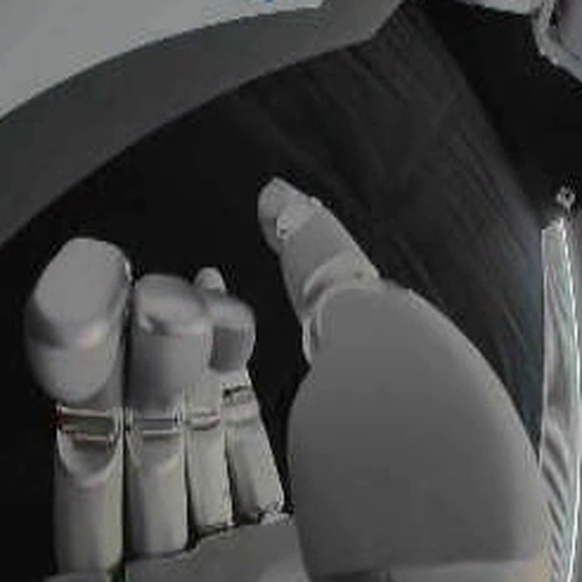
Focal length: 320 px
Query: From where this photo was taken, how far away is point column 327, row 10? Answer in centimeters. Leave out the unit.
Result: 41.7
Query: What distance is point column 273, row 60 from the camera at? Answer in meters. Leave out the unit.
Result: 0.427
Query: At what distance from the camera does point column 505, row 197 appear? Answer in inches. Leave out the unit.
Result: 76.5
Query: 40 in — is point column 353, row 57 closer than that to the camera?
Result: no
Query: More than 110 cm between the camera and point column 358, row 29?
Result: no
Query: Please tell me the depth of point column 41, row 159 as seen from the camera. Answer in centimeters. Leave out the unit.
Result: 19.6
